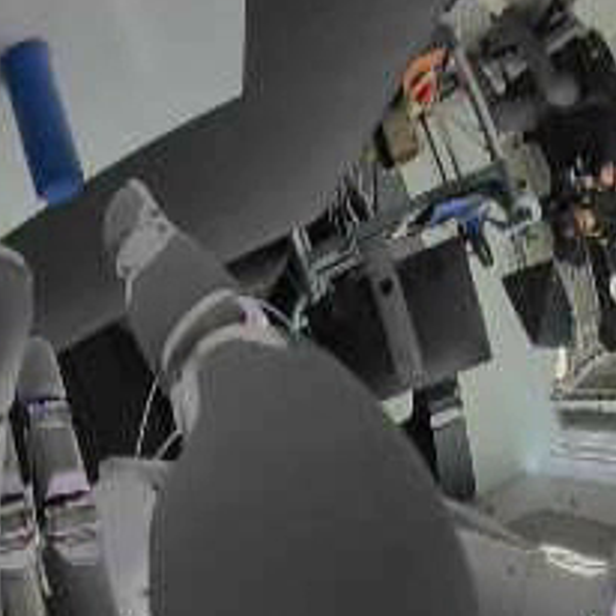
Find the depth of the spot at pixel (118,67).
(A) 1370 mm
(B) 138 mm
(C) 638 mm
(D) 297 mm
(B) 138 mm
What's the depth to the peg at (40,121)?
(A) 46 mm
(B) 66 mm
(C) 95 mm
(C) 95 mm
Give me the depth of the spot at pixel (67,216).
(A) 224 mm
(B) 108 mm
(A) 224 mm
What's the depth to the spot at pixel (127,61)?
(A) 64 mm
(B) 29 mm
(C) 139 mm
(C) 139 mm
